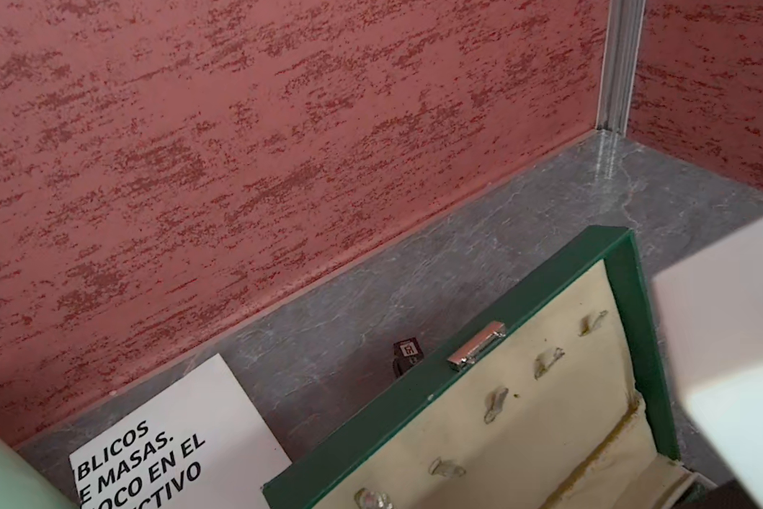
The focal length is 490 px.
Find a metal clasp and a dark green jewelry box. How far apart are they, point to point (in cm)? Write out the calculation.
Metal clasp: pixel (493, 333), depth ≈ 23.4 cm
Dark green jewelry box: pixel (306, 483), depth ≈ 20.9 cm
Gap in the image plane ≈ 10.4 cm
Depth gap = 23.4 - 20.9 = 2.5 cm
Straight-line distance = √(gap in the image plane² + depth gap²) = √(10.4² + 2.5²) = 10.7 cm
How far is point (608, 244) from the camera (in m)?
0.269
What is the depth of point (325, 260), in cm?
64.5
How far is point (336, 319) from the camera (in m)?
0.565
